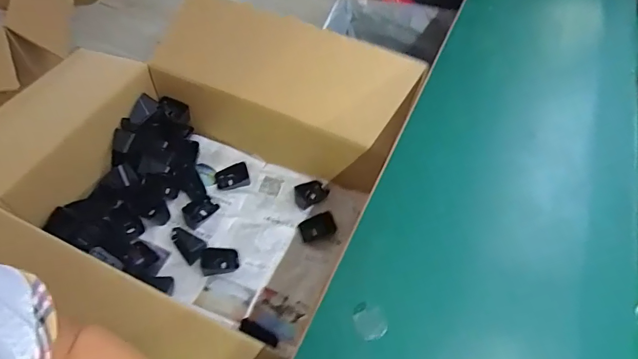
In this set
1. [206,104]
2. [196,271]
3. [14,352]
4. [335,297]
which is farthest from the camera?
[206,104]

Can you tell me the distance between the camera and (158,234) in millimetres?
748

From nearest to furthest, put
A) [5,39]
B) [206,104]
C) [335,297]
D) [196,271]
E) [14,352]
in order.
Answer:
1. [14,352]
2. [335,297]
3. [196,271]
4. [206,104]
5. [5,39]

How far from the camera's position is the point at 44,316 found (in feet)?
1.042

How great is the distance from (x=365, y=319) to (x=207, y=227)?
445 millimetres

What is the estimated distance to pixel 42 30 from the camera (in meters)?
1.592

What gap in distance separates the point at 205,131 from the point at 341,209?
0.336 metres

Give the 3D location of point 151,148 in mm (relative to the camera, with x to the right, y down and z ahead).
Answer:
(-340, -62, 811)

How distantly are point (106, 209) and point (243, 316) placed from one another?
0.335 m

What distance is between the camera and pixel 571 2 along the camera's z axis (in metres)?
0.746

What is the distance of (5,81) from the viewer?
4.230ft

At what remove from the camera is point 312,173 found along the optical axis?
78.7 centimetres

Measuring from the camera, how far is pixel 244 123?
77.3 cm

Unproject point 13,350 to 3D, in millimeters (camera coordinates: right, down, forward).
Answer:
(-220, 123, 286)

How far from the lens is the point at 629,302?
1.448ft

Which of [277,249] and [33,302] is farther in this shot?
[277,249]

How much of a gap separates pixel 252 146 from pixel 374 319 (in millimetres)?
488

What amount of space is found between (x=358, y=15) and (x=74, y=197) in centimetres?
73.9

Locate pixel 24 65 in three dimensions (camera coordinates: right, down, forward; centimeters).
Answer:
(-95.3, -36.9, 128.7)

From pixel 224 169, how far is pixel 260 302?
0.280m

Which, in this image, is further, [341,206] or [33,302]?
[341,206]

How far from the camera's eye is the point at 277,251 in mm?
740

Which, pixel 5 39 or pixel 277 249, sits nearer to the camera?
pixel 277 249
